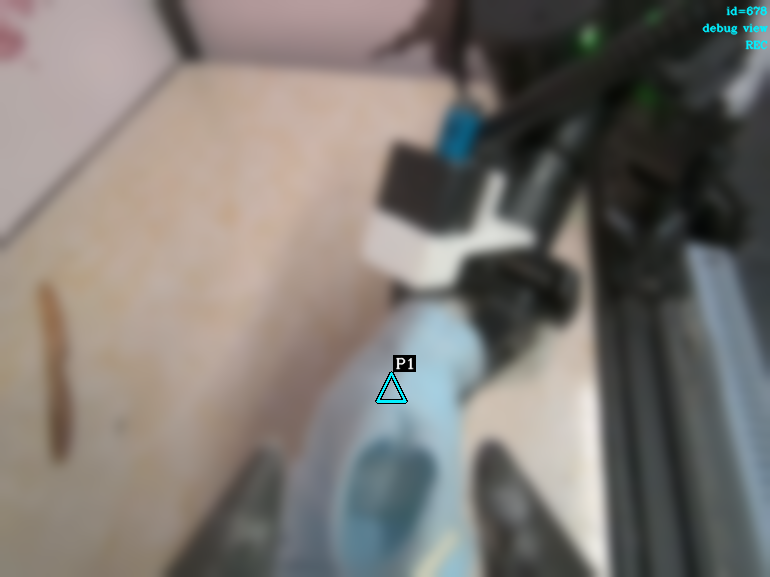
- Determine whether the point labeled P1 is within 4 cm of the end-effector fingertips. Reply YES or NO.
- NO.
